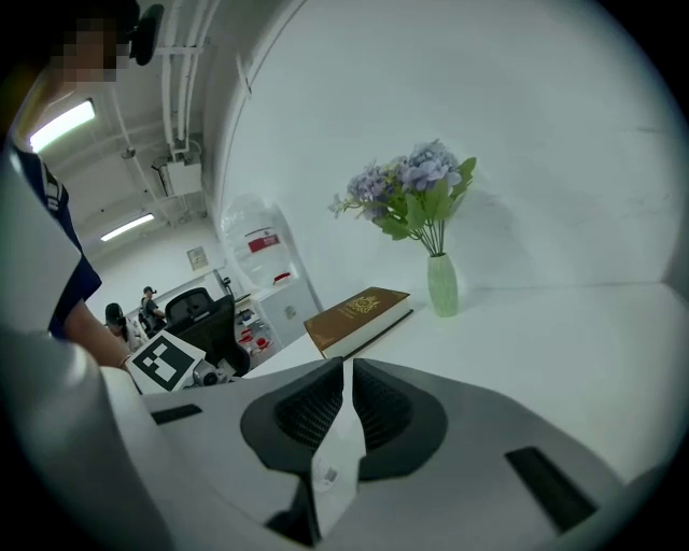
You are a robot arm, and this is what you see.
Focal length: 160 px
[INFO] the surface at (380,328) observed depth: 325 mm.
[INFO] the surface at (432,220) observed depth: 226 mm.
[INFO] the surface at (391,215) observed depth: 247 mm.
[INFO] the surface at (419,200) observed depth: 209 mm.
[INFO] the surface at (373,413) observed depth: 74 mm.
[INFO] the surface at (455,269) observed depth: 365 mm.
